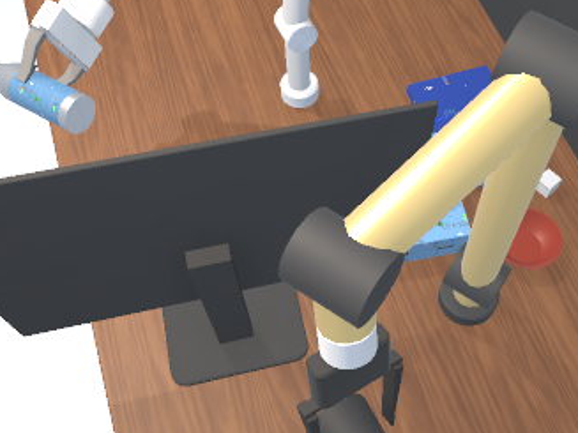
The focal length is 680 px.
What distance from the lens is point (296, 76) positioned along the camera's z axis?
129.0 cm

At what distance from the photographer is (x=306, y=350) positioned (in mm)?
1081

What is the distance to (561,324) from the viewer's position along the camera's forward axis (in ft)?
3.557

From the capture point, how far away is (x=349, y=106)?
4.403 feet

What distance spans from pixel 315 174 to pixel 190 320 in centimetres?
44.0

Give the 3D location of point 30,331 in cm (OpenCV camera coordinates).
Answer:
(-35.7, 16.1, 98.1)

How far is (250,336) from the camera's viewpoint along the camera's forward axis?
3.595 feet

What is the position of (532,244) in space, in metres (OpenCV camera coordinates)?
(0.429, 0.049, 1.159)

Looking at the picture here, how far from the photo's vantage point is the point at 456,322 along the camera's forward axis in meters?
1.091

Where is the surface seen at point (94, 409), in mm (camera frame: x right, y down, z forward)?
(-491, 491, 1762)

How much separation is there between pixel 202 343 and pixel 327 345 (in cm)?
51.3

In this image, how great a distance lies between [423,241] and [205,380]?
0.415 m

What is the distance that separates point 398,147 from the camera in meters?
0.776

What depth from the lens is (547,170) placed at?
1203mm

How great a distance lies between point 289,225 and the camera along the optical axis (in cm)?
87.5
